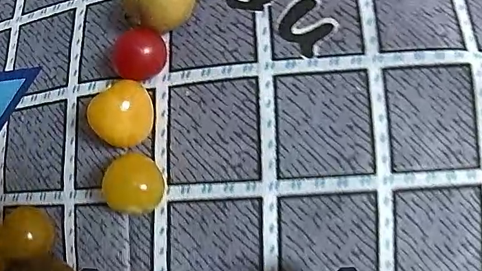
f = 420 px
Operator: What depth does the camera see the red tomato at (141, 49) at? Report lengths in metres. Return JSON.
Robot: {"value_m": 0.144}
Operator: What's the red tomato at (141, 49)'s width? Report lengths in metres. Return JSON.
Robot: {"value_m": 0.020}
